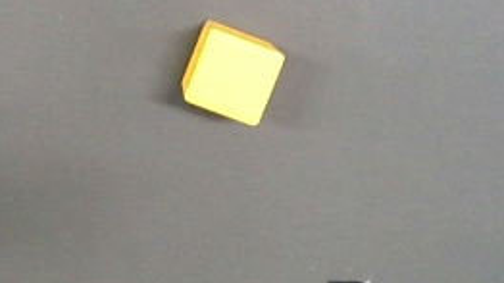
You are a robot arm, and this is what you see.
In the real world, how wide is the yellow block @ 233,66? Measure in inches. Round it. Number only. 2
Estimate the camera's range to the yellow block @ 233,66. Measure in inches. Round it. Number only. 18
